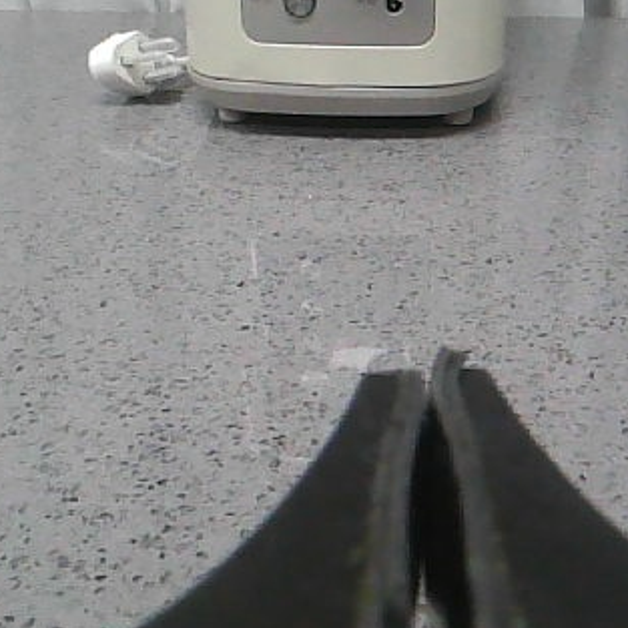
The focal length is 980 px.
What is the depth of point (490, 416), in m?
0.10
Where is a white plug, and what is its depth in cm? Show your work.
Pixel: (133, 63)
Edges: (138, 31), (138, 95)
Size in the image = 95 - 31 = 64 px
Actual size ≈ 3.3 cm
Distance = focal length × actual size / size in the image = 980 × 3.3 / 64 = 50.5 cm
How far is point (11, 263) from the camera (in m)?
0.34
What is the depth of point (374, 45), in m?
0.43
